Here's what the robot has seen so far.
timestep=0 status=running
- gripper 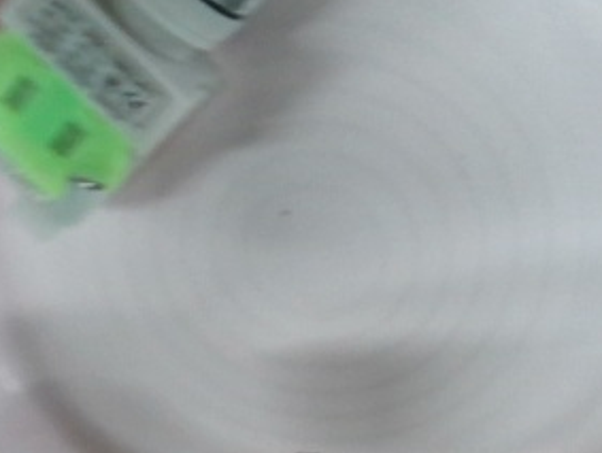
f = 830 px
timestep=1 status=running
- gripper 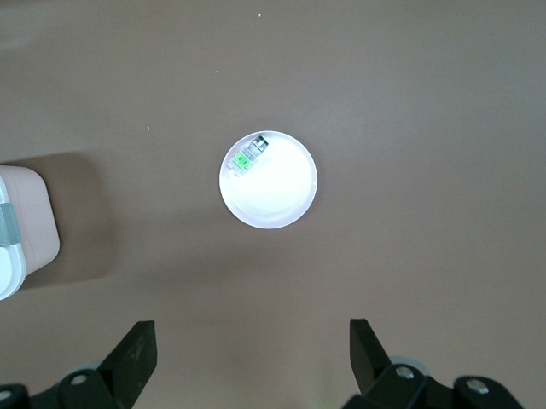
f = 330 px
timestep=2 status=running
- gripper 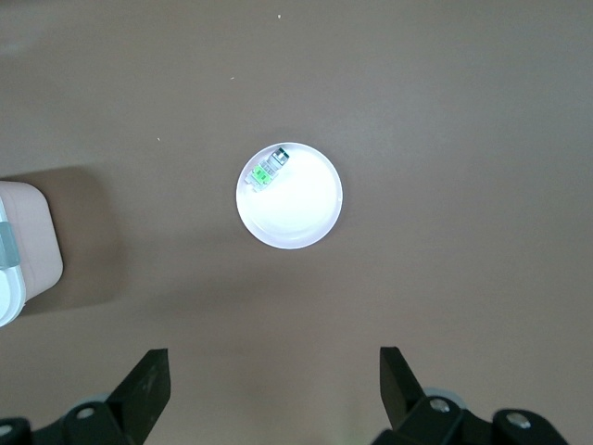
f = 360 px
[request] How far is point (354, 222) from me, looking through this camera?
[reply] about 0.645 m
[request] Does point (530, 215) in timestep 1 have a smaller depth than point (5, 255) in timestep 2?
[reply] no
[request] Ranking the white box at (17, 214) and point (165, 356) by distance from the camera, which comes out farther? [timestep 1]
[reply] point (165, 356)
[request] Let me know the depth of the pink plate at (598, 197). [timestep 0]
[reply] about 0.171 m
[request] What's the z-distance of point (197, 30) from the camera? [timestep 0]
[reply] about 0.148 m
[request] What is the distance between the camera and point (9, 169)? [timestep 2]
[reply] about 0.639 m
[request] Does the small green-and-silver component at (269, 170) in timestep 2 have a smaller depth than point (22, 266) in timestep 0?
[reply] no
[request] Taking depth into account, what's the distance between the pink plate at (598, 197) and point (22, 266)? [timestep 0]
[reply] about 0.129 m
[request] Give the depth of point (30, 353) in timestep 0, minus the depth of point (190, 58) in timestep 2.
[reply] -0.412 m
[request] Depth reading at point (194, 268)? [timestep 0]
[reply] about 0.190 m
